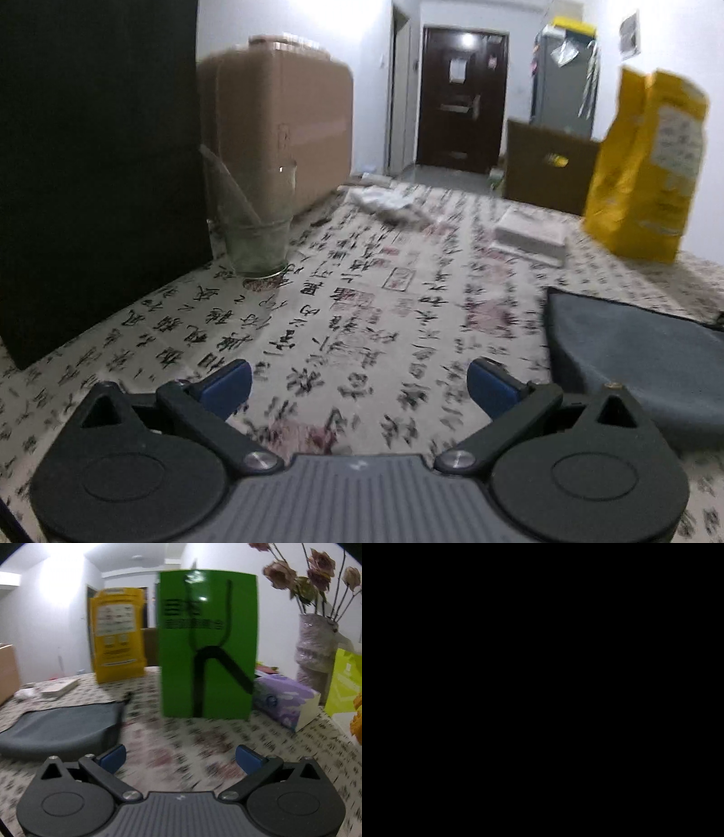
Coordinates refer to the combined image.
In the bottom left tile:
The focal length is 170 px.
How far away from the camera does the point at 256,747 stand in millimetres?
231

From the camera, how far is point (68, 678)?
2.042 ft

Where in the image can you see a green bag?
(208,645)

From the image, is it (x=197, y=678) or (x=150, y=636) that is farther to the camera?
(x=150, y=636)

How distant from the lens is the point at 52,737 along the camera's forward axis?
8.55 inches

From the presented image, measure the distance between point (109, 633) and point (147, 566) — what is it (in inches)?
174.63

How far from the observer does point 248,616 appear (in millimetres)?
227

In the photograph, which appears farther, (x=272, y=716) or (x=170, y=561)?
(x=170, y=561)

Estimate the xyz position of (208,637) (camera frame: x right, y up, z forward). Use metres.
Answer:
(0.042, 0.109, 0.252)

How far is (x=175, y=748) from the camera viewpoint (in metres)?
0.24

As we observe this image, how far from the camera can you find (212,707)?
0.30m

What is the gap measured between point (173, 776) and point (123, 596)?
49.0 centimetres

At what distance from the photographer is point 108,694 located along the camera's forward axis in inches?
17.04

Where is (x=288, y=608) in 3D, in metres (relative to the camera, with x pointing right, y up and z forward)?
(0.440, 0.404, 0.503)

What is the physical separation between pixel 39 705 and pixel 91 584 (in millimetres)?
3924

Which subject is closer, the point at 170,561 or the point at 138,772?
the point at 138,772

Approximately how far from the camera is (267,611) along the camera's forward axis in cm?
65.0

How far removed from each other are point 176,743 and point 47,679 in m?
3.22
